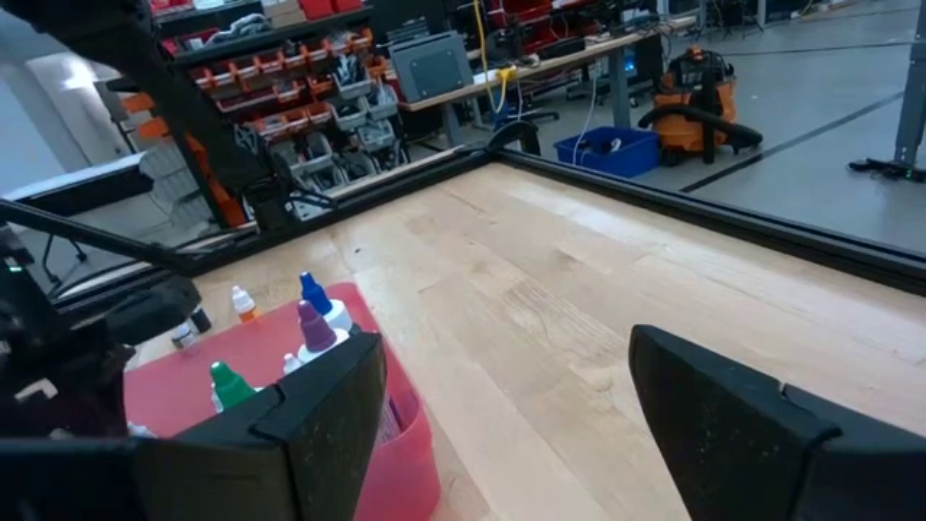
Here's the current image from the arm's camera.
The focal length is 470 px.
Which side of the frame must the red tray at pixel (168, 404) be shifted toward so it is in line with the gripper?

right

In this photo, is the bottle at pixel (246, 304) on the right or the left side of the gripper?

left

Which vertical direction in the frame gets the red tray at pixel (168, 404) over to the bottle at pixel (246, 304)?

up

